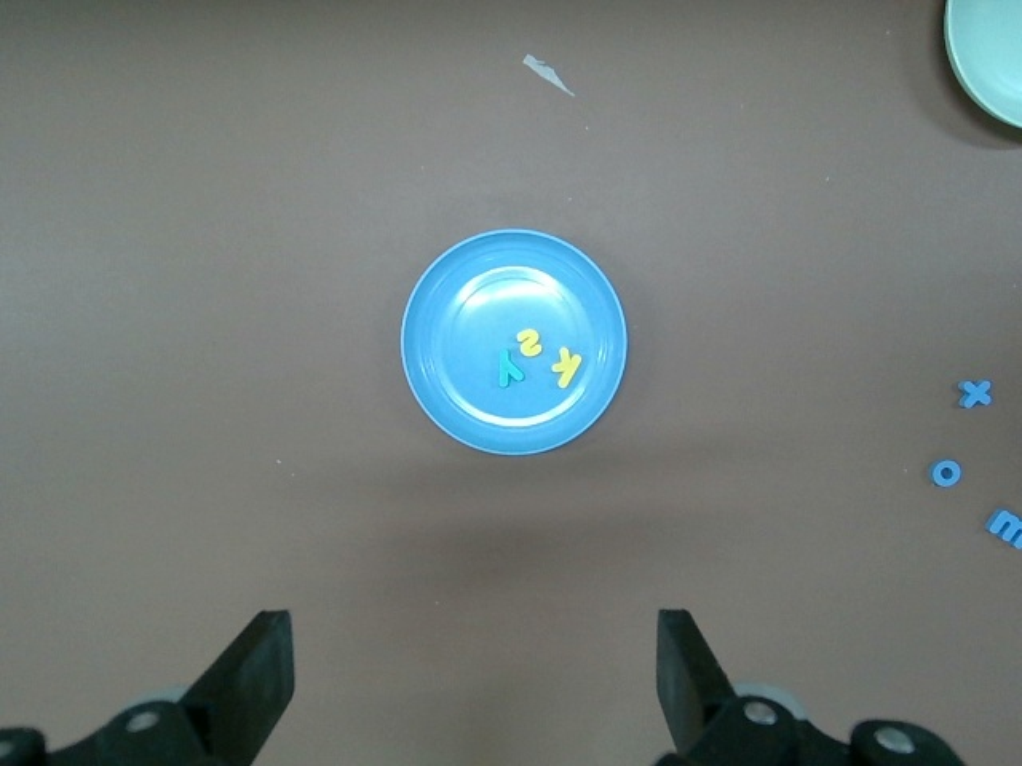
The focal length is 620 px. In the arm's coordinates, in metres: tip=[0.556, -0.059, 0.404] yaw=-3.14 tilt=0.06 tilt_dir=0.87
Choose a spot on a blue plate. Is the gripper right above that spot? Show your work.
Blue plate: pixel (465, 401)
Spot straight below the gripper: (522, 399)
Offset right in the picture ≈ -0.051 m
Offset up in the picture ≈ -0.001 m
Picture right, in the arm's axes = (cos(yaw), sin(yaw)) = (cos(-3.14), sin(-3.14)) = (-1.000, -0.002)
Picture up, in the arm's axes = (-sin(yaw), cos(yaw)) = (0.002, -1.000)
Move = offset right × picture right + offset up × picture up = -0.051 × (-1.000, -0.002) + (-0.001) × (0.002, -1.000) = (0.051, 0.001) m
Goal = tip + move = (0.556, -0.059) + (0.051, 0.001) = (0.607, -0.058) m
Distance to move = √(0.051² + 0.001²) = 0.051 m
Lined up (within 0.02 m)? 0.051 ≥ 0.02, so no
